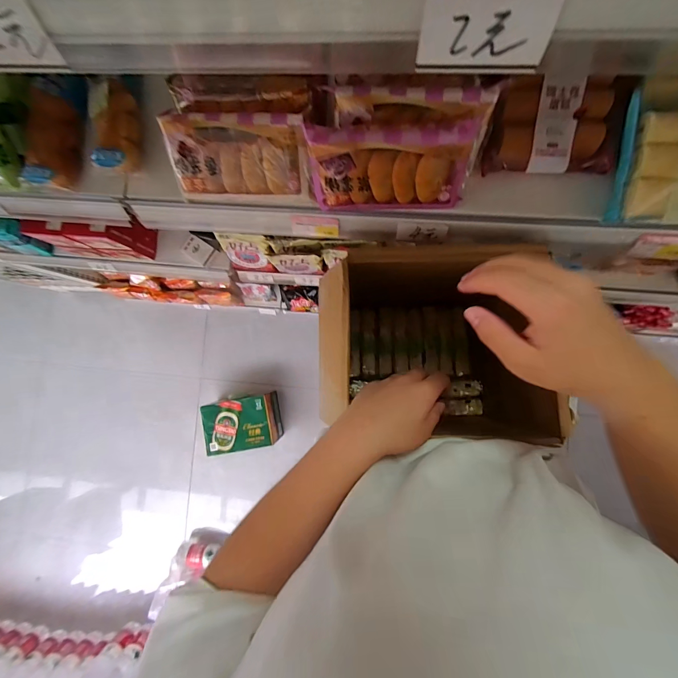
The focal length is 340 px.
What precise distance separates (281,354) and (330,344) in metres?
1.03

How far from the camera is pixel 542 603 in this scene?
0.19 m

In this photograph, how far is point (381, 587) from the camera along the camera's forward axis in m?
0.21

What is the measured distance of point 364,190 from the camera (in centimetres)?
42.3

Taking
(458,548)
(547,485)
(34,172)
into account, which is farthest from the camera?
(34,172)

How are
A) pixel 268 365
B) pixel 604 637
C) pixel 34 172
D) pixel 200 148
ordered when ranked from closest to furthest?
pixel 604 637 < pixel 200 148 < pixel 34 172 < pixel 268 365

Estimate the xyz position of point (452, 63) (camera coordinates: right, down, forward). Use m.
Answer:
(0.066, -0.162, 0.197)

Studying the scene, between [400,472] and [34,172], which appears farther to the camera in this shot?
[34,172]

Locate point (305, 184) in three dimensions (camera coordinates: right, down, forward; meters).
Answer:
(-0.044, -0.199, 0.434)

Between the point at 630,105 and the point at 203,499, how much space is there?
5.696ft

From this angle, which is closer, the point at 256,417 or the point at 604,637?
the point at 604,637

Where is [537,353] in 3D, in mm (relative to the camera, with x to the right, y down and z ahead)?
(151, 11, 256)

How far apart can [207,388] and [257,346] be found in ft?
0.97

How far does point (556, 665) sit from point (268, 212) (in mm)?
513

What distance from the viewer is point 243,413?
130.2cm

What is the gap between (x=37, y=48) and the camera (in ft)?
0.69

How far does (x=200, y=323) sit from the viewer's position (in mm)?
1840

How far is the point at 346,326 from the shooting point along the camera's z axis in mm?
429

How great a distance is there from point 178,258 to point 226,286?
371 mm

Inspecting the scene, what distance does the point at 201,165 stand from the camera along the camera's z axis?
42.4 cm

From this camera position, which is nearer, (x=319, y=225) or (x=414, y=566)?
(x=414, y=566)

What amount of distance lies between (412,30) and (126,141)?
439 mm

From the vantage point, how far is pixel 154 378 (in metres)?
1.85
